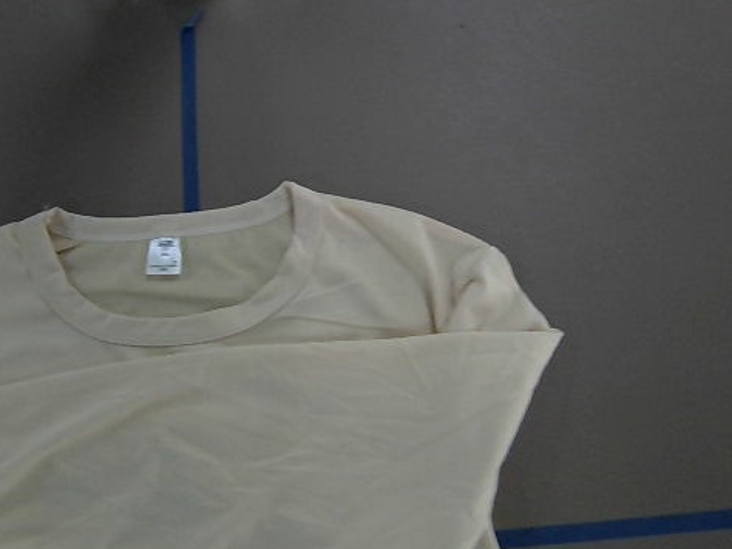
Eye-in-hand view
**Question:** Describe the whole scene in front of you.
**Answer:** A pale cream shirt lies on a dull grey surface, with its lower part folded up over the front below the neckline. A small white label shows inside the back of the neck. Strips of blue tape run along the surface above the shirt and at the lower right.

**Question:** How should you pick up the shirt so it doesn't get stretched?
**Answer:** Pinch it gently, without tugging

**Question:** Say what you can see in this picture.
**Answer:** A cream-coloured shirt with a round neck lies partly folded on a grey surface marked with blue tape.

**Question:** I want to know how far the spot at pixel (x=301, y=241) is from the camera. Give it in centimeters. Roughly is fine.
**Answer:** 44 cm

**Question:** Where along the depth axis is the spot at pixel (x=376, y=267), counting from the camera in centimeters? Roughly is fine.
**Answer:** 44 cm

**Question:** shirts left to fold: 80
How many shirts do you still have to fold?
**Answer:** 80 shirts

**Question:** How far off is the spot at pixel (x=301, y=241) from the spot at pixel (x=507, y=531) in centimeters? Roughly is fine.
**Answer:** 20 cm

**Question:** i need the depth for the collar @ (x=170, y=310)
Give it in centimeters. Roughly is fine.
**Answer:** 43 cm

